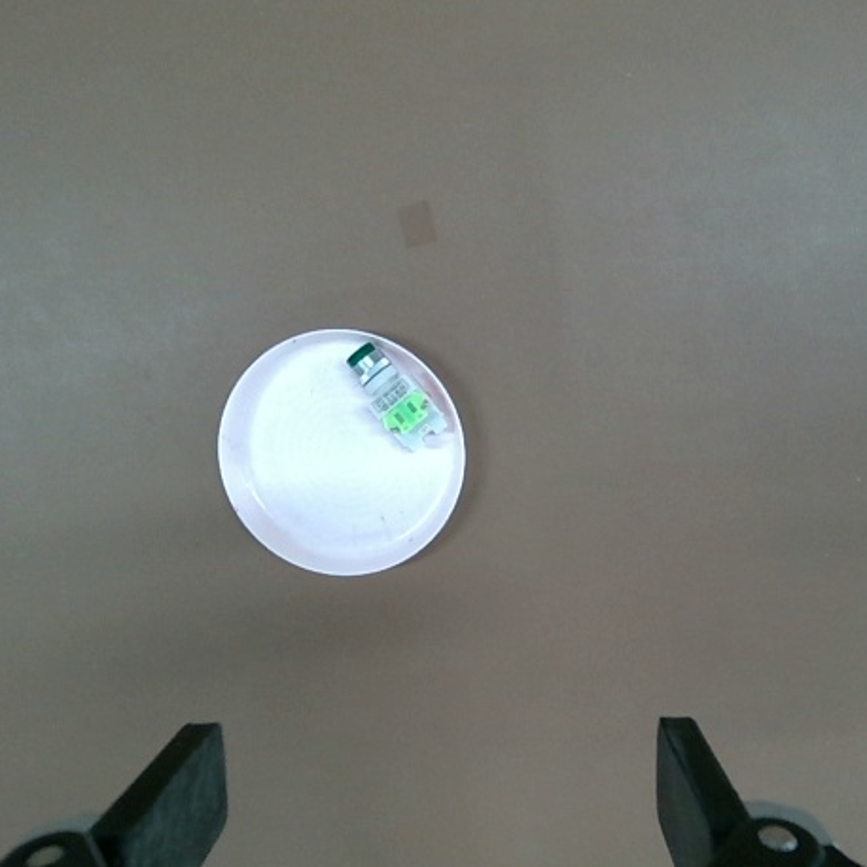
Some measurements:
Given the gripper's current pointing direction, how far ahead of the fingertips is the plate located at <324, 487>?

15.8 inches

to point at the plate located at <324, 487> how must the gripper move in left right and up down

Left: 4.7 inches and up: 0.2 inches

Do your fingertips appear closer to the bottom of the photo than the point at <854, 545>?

Yes

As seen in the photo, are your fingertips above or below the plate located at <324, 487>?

Below

